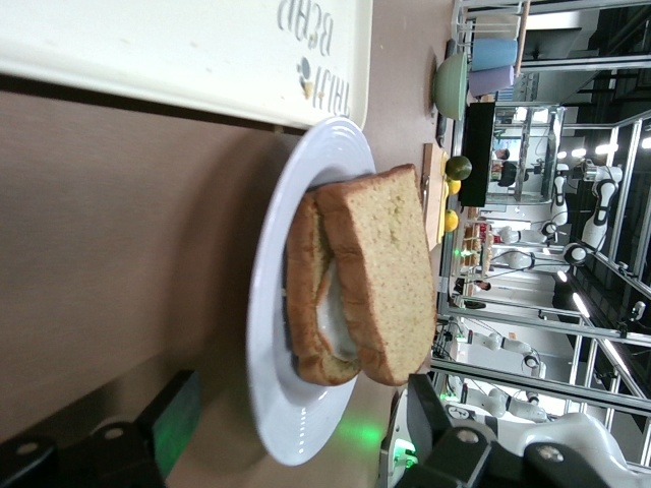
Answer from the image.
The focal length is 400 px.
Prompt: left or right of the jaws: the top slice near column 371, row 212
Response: right

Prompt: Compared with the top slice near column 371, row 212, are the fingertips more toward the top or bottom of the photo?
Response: bottom

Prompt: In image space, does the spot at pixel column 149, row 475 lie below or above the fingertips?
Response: below

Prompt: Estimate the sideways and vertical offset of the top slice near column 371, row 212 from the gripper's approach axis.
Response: right by 37mm and up by 77mm

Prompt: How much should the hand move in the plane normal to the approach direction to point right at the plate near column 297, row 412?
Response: left by 9mm and down by 45mm

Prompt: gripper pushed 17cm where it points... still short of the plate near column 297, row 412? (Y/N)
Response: N

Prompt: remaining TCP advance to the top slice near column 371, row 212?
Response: 86mm

